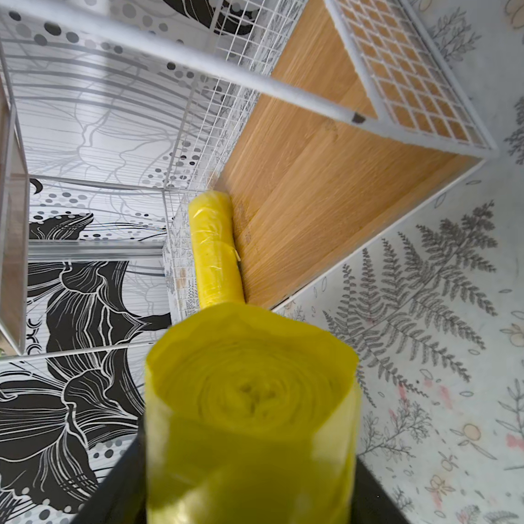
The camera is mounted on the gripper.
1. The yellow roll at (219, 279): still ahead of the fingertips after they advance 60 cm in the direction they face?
no
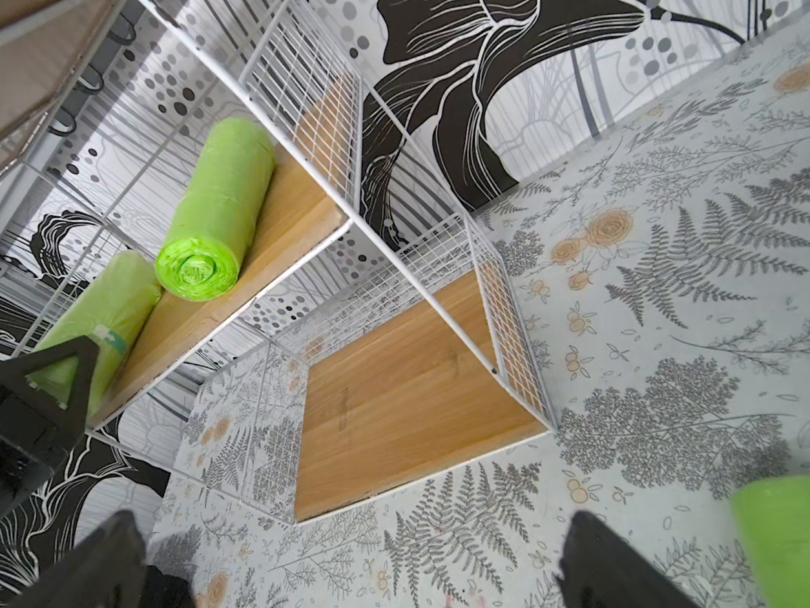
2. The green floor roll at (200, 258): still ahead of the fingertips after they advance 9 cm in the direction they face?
yes
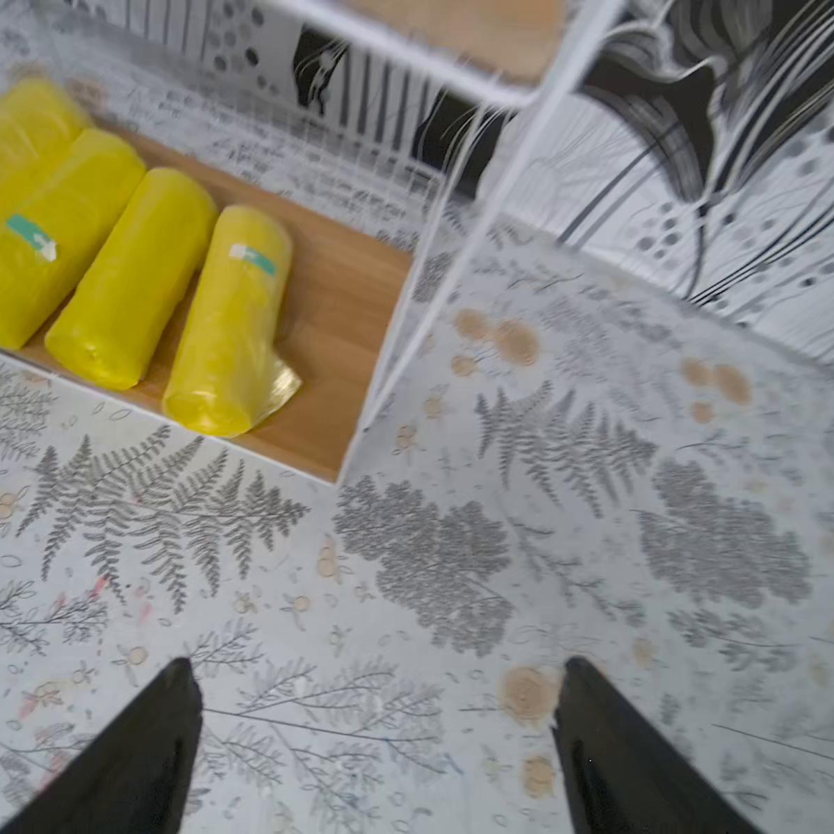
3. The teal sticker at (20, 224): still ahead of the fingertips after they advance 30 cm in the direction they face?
no
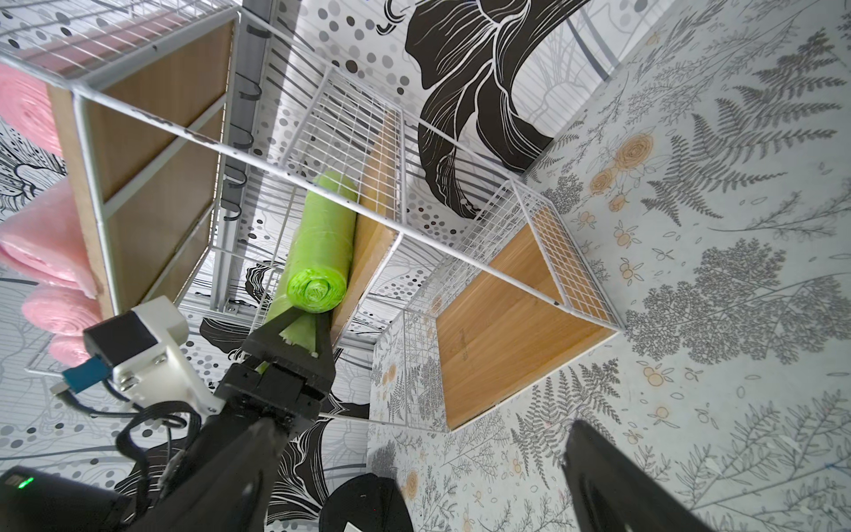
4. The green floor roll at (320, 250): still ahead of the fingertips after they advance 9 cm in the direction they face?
yes
